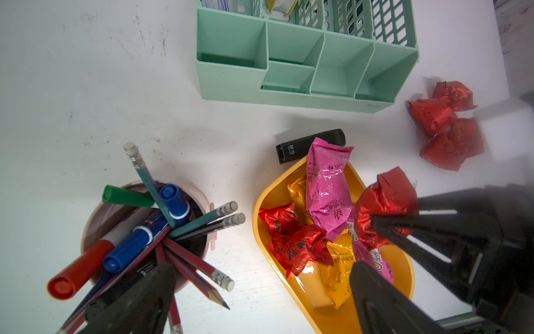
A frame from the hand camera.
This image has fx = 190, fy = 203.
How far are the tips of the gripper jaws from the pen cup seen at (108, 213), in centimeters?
15.7 cm
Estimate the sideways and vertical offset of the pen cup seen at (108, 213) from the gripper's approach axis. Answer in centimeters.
left 13.9 cm; down 2.4 cm
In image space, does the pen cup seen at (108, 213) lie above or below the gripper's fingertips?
above
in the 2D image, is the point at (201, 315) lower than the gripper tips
yes
